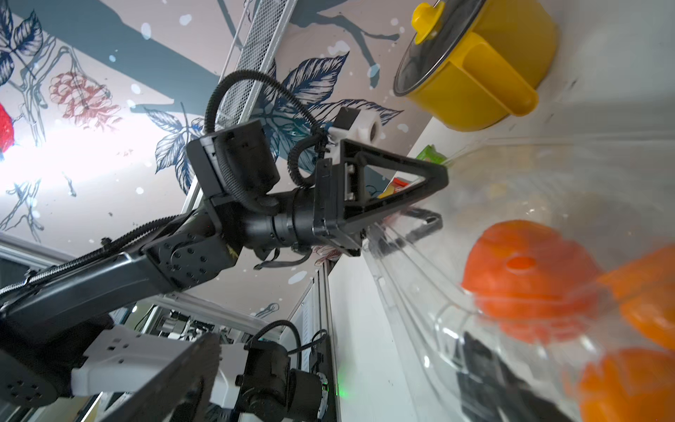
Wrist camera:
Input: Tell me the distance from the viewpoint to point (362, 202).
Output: It's 6.8 inches away.
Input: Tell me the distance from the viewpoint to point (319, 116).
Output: It's 20.8 inches away.
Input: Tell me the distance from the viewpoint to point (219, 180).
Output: It's 8.6 inches away.
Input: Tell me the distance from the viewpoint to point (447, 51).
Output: It's 10.1 inches away.
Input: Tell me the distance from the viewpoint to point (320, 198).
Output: It's 7.5 inches away.
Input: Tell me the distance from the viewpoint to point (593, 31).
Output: It's 9.8 inches away.
